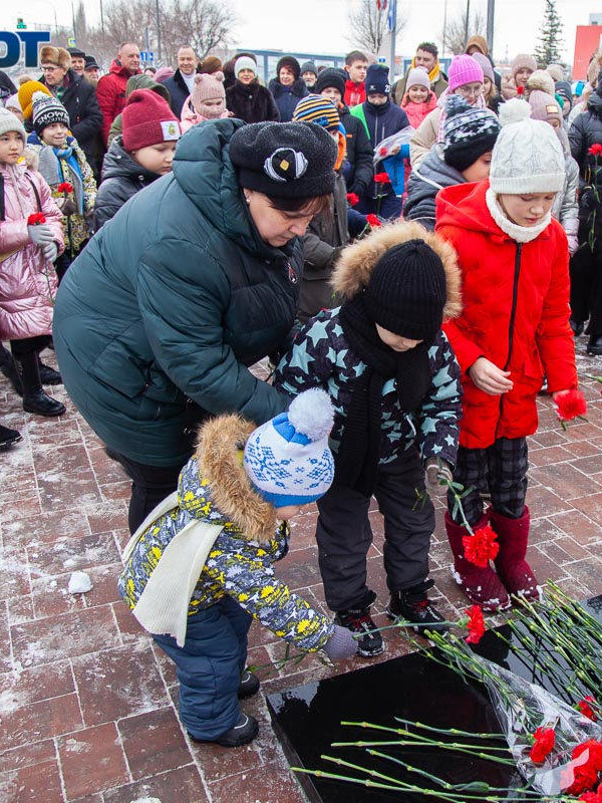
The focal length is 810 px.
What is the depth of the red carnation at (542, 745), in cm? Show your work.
Edge pixels: (546, 727), (538, 764)
Real size ≈ 10.2 cm
Apparent size = sqrt((546 - 538)^2 + (764 - 727)^2) = 38 px
Depth = focal length * real size / apparent size = 810 * 10.2 / 38 = 217.4 cm
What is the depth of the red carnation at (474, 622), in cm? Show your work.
Edge pixels: (475, 605), (475, 644)
Real size ≈ 12.8 cm
Apparent size = 644 - 605 = 39 px
Depth = focal length * real size / apparent size = 810 * 12.8 / 39 = 265.8 cm
